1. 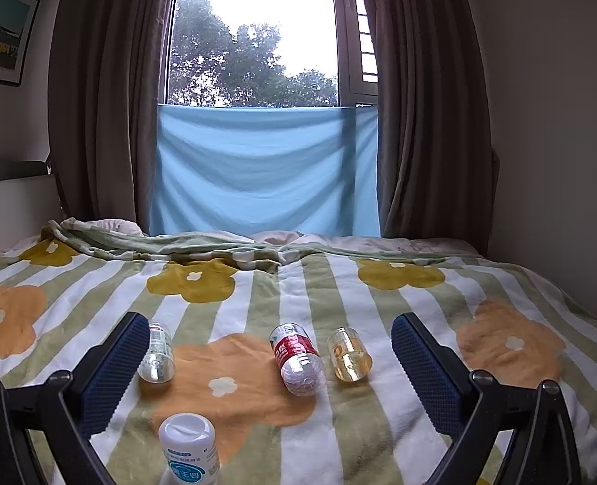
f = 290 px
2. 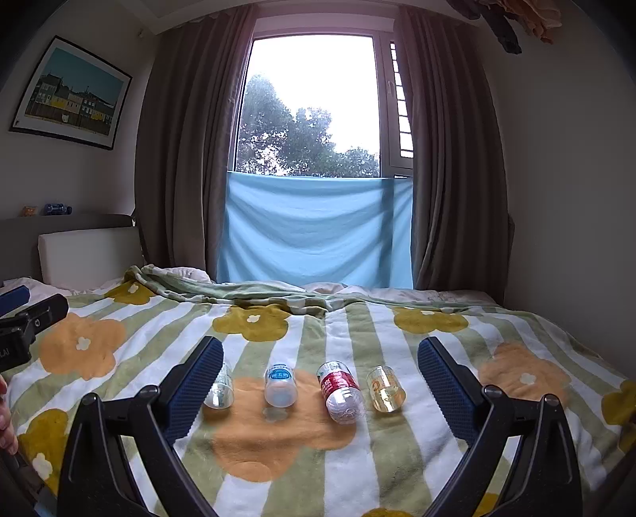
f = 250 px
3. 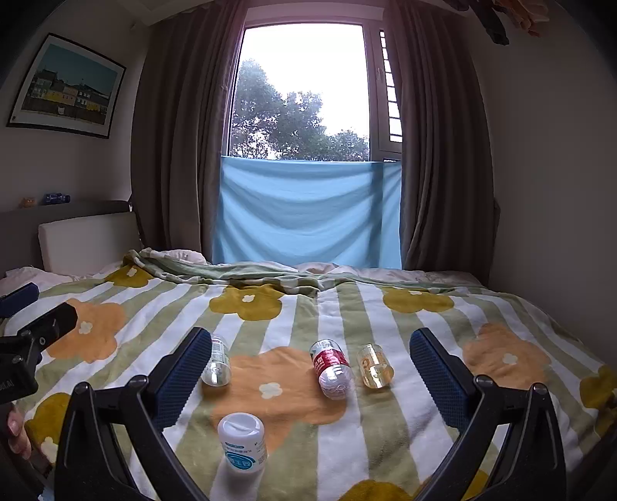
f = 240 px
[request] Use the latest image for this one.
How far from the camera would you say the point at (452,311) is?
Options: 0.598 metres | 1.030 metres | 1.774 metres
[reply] 0.598 metres
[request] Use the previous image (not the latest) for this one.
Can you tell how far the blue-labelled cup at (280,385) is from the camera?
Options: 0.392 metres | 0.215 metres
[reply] 0.392 metres
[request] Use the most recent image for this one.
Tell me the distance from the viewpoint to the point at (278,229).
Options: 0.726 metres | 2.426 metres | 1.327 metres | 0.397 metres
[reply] 1.327 metres
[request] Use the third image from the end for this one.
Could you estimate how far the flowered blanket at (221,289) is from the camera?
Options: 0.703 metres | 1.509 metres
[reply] 0.703 metres
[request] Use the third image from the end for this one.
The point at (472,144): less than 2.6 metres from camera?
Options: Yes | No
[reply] Yes
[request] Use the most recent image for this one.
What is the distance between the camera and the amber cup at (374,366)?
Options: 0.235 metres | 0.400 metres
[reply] 0.400 metres
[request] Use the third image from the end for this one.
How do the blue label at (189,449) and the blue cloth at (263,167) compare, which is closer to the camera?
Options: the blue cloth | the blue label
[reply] the blue label
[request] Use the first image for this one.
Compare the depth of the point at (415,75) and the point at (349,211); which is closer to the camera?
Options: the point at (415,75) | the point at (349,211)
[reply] the point at (415,75)
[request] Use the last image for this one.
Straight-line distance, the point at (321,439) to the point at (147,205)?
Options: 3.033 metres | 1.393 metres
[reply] 1.393 metres
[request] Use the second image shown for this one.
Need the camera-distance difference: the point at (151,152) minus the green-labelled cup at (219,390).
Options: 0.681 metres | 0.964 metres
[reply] 0.681 metres
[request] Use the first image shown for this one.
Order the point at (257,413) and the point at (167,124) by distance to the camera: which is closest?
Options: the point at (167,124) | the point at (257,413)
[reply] the point at (257,413)
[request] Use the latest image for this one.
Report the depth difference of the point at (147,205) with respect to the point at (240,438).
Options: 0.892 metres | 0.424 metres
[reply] 0.892 metres
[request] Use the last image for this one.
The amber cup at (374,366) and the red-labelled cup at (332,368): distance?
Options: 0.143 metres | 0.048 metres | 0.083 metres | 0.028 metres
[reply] 0.083 metres
